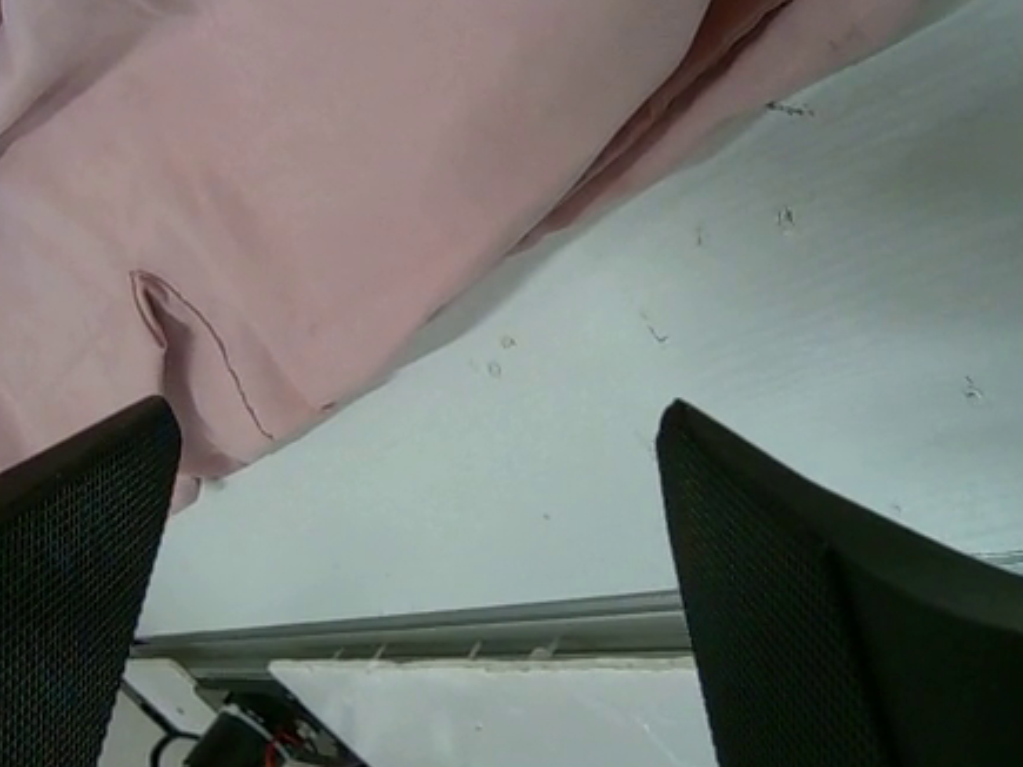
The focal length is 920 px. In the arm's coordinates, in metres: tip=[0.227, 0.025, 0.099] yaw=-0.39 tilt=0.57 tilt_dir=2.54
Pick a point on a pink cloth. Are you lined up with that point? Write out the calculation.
Pink cloth: at (330, 8)
Going straight down, the gripper lands at: (608, 182)
Error right in the picture ≈ -0.067 m
Error up in the picture ≈ 0.022 m
Picture right, in the arm's axes = (cos(yaw), sin(yaw)) = (cos(-0.39), sin(-0.39)) = (0.925, -0.380)
Picture up, in the arm's axes = (-sin(yaw), cos(yaw)) = (0.380, 0.925)
Move = error right × picture right + error up × picture up = -0.067 × (0.925, -0.380) + 0.022 × (0.380, 0.925) = (-0.054, 0.046) m
Goal = tip + move = (0.227, 0.025) + (-0.054, 0.046) = (0.173, 0.071) m
Length of the move = √((-0.054)² + 0.046²) = 0.071 m
Lined up (within 0.02 m)? 0.071 ≥ 0.02, so no
